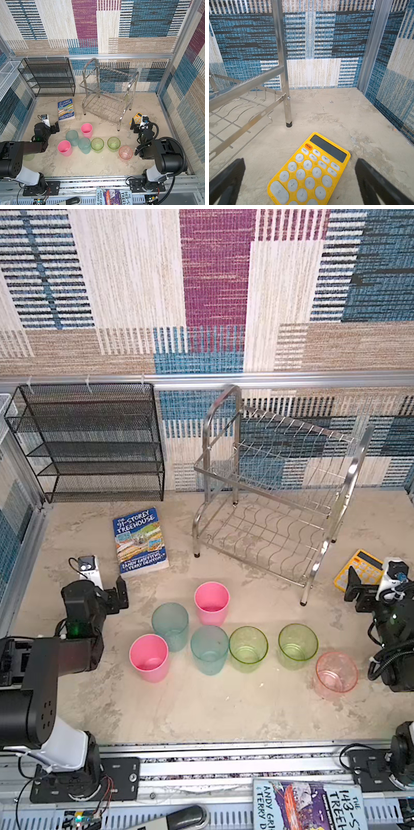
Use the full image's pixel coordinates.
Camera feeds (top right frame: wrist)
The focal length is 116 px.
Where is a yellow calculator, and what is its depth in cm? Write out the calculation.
Location: (309, 173)
Edge pixels: (286, 162), (333, 191)
Size in the image = sqrt((333 - 286)^2 + (191 - 162)^2) = 55 px
Actual size ≈ 8.7 cm
Distance from the camera = focal length * actual size / size in the image = 116 * 8.7 / 55 = 18.3 cm
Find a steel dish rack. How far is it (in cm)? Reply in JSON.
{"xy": [237, 90], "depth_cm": 14.7}
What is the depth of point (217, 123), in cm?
31.9
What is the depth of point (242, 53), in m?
0.440
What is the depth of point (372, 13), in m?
0.391
